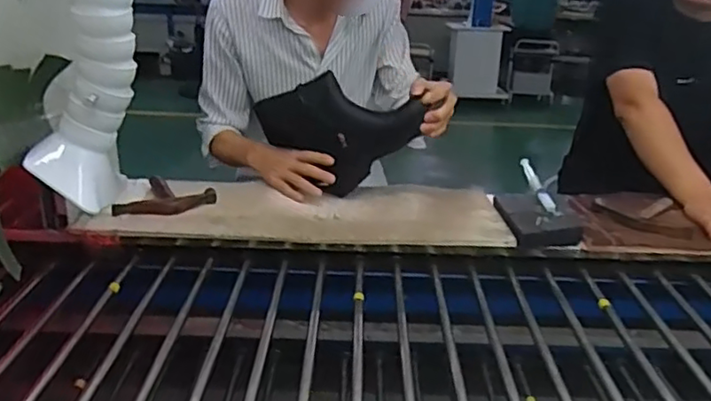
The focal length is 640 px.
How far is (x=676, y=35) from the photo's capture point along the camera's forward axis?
1.457 m

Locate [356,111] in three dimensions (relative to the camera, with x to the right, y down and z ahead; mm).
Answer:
(2, -157, 1118)

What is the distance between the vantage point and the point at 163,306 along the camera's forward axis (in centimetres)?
112.6

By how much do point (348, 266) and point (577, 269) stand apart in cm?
40.4

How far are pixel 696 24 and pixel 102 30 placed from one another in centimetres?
128.1

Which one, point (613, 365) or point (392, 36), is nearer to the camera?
point (613, 365)

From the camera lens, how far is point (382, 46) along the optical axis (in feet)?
4.713

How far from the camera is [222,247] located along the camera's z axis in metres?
1.114

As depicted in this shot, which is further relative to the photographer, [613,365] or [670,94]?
[670,94]

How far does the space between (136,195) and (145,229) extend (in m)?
0.152

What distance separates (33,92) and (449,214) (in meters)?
0.696

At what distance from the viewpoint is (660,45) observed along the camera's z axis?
1.470 metres

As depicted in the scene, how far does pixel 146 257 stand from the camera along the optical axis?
107.8cm

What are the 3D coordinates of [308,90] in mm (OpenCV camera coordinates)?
(-87, -202, 1162)

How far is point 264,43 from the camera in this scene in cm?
133.8

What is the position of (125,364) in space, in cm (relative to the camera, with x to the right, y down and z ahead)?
(-38.5, 27.4, 106.4)

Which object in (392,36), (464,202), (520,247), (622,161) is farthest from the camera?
(622,161)

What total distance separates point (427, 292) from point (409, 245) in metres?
0.102

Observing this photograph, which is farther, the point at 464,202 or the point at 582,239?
the point at 464,202

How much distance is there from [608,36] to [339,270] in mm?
928

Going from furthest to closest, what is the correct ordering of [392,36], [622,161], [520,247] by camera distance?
[622,161]
[392,36]
[520,247]

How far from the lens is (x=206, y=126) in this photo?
4.634 feet

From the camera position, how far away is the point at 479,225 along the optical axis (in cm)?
111.0
